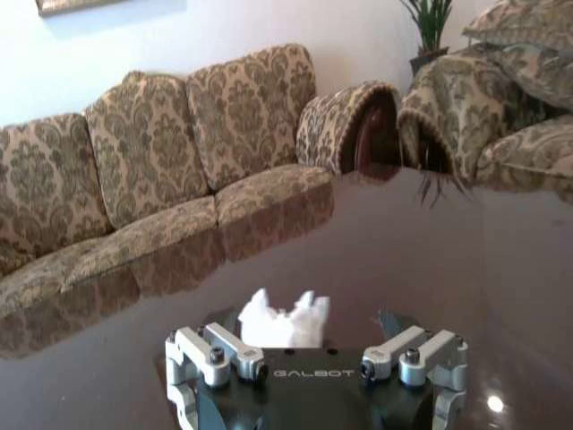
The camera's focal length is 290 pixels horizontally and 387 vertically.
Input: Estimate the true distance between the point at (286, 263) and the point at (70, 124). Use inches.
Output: 61.9
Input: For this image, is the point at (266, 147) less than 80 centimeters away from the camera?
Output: no
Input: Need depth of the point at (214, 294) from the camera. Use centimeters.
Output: 46.5
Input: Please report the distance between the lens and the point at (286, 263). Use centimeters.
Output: 48.9
